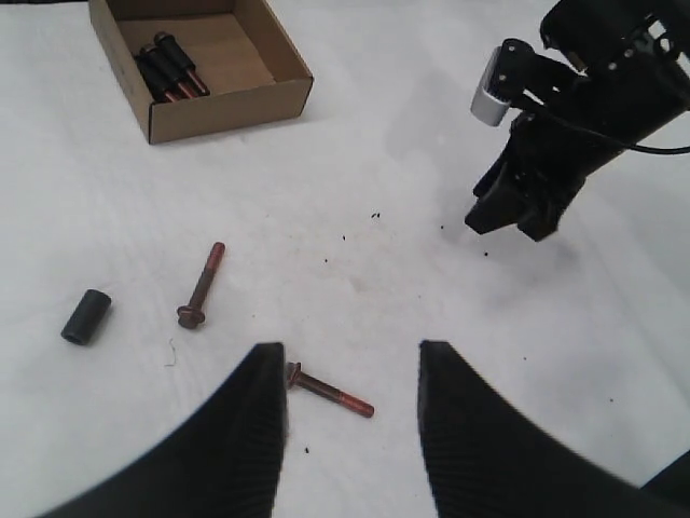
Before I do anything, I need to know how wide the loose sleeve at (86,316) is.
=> 1.8 cm
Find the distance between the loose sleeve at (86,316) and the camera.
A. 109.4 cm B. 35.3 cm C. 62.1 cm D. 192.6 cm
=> B
